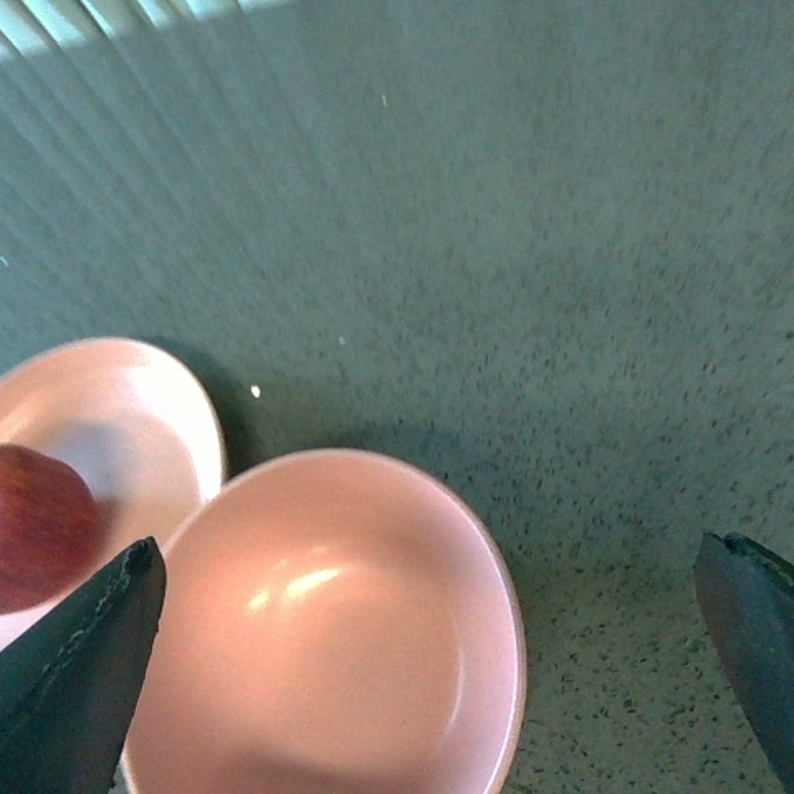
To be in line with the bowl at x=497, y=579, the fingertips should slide 3 cm to the right.
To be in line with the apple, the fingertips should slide 15 cm to the left.
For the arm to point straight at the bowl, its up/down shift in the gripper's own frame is 7 cm down.
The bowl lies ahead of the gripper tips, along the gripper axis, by 7 cm.
